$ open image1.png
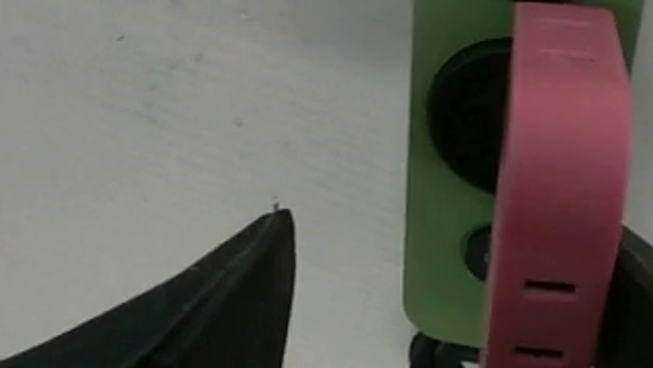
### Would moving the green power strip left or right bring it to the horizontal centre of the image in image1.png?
Left.

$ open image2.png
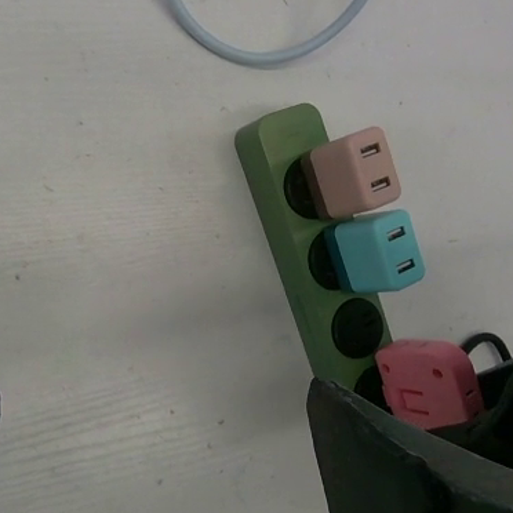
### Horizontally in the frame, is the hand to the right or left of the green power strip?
Left.

